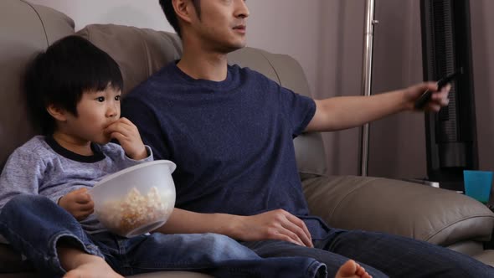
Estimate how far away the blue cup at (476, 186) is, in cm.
310.5
